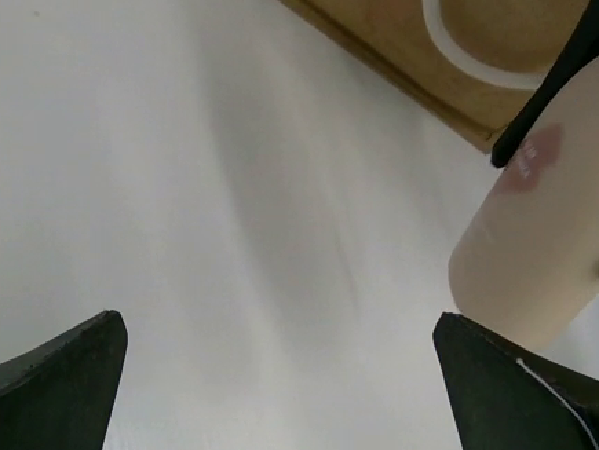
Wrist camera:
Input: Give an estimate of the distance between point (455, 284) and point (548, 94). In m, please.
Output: about 0.102 m
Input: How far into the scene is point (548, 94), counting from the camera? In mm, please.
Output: about 259 mm
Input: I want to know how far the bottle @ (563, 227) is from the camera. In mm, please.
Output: about 230 mm
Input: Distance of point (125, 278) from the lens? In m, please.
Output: about 0.318 m
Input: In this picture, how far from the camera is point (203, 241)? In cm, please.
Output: about 35.6 cm
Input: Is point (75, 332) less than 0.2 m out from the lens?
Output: yes
